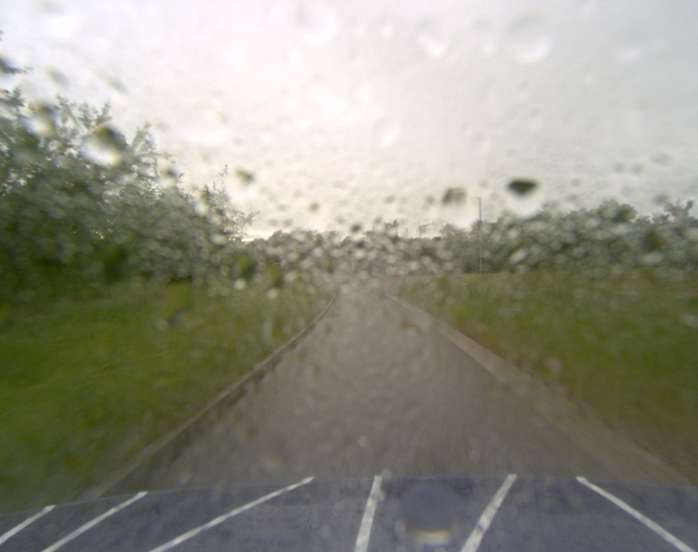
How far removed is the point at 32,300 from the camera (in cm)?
1210

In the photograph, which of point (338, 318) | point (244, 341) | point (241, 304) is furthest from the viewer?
point (338, 318)

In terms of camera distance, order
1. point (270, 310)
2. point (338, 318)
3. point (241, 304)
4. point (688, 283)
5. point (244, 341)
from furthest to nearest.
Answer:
point (688, 283), point (338, 318), point (241, 304), point (270, 310), point (244, 341)

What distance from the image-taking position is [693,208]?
25890mm

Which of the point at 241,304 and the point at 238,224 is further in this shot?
the point at 238,224

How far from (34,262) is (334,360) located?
9697 mm

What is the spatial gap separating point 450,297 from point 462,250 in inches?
1957

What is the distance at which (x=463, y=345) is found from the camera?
8.07 metres

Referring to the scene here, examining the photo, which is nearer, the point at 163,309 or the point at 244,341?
the point at 244,341

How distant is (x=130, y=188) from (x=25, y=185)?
2.77 meters

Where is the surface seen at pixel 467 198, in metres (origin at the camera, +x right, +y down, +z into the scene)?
(11.22, -7.18, 35.89)

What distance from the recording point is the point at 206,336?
25.6ft

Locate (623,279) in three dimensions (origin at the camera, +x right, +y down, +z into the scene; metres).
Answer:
(16.57, 0.20, 22.35)

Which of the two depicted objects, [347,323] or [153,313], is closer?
[153,313]

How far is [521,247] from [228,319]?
44411mm

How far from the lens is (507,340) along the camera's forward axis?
6786mm

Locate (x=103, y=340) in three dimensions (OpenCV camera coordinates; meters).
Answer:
(-3.71, 0.99, 6.36)

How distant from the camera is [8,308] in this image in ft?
36.8

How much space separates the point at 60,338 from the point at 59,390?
3.03 m

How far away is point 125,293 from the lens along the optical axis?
679 inches

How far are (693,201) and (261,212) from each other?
29513 mm

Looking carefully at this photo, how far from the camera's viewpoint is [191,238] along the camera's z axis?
23597 mm

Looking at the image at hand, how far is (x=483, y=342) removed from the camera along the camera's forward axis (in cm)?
745
